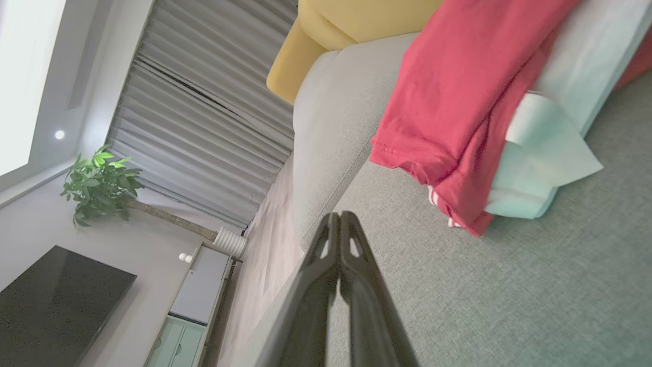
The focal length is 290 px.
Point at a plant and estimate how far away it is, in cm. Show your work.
Pixel: (100, 184)
Edges: (73, 200), (140, 171)
Apparent size = √((140 - 73)² + (200 - 171)²) = 73 px
Actual size ≈ 73.0 cm
Distance from the camera = focal length × actual size / apparent size = 290 × 73.0 / 73 = 290.0 cm
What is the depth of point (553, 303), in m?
0.128
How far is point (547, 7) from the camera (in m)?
0.145
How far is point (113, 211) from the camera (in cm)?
298.1
